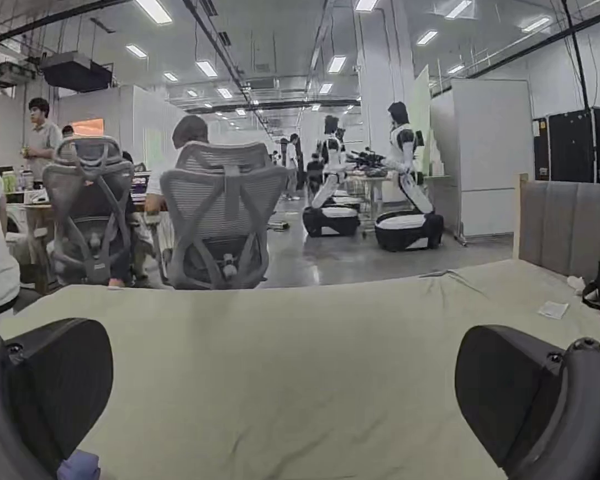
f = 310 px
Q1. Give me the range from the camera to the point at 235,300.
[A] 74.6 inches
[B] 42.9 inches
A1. B

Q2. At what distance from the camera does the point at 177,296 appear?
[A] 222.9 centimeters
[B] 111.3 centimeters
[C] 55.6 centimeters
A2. B

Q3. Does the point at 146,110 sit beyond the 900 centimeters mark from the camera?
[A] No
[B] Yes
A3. A

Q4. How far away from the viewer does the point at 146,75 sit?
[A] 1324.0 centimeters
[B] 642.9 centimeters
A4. B

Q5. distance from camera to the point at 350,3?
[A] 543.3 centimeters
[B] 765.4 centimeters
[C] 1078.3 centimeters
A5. A

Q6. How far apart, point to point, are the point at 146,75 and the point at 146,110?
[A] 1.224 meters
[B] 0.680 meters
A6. A

